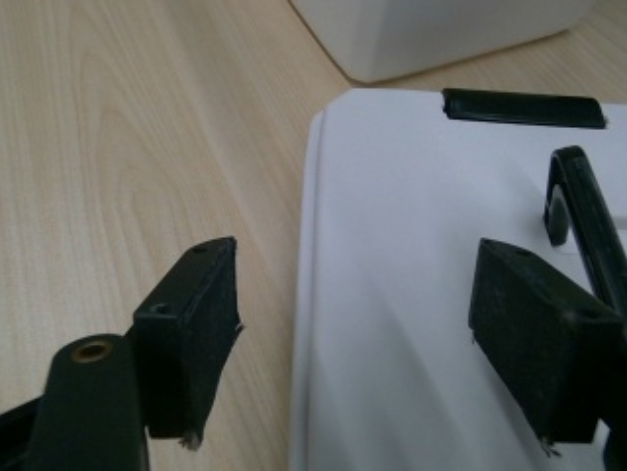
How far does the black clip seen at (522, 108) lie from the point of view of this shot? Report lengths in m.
Close to 0.177 metres.
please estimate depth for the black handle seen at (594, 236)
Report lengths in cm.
That's 10.3 centimetres.
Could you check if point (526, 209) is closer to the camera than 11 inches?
yes
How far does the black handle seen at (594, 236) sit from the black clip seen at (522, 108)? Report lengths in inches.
Straight line: 3.7 inches.
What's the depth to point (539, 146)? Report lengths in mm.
It's roughly 170 millimetres from the lens.
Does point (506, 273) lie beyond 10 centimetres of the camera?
no
